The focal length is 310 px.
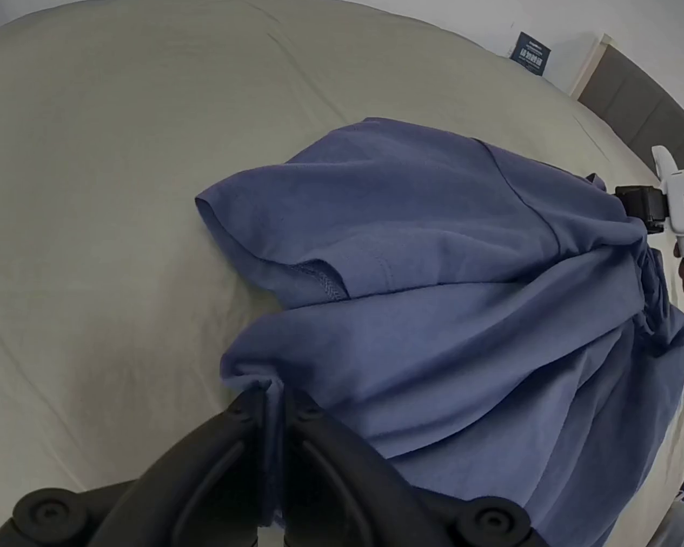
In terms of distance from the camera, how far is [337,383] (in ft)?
0.379

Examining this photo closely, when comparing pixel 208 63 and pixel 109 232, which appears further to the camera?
pixel 208 63

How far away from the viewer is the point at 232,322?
0.119 m

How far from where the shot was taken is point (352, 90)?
0.252 metres

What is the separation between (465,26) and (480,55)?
12.78 inches

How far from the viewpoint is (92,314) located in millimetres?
100

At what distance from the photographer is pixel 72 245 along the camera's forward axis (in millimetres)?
110

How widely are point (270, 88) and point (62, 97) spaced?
194 mm

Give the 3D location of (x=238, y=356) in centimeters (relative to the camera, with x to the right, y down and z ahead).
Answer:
(-3.8, 3.1, 10.7)

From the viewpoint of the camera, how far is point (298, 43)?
301 millimetres

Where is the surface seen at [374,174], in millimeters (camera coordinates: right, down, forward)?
(20, -55, 168)

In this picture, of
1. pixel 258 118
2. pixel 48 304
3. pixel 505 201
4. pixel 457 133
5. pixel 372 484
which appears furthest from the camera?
pixel 457 133

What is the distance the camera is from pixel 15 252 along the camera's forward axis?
0.096 meters

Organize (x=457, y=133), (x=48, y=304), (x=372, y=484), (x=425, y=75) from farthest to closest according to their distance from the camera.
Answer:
(x=425, y=75), (x=457, y=133), (x=48, y=304), (x=372, y=484)

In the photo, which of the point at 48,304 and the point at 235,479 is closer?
the point at 235,479

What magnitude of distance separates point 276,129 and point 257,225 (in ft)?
0.306

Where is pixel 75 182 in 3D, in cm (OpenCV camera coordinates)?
(-15.3, -5.4, 12.7)

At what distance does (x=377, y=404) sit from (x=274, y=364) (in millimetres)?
46

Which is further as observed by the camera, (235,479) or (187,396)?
(187,396)

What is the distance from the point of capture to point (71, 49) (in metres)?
0.210

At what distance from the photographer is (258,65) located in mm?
242

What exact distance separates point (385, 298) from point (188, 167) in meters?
0.130

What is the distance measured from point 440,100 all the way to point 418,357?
0.293 metres
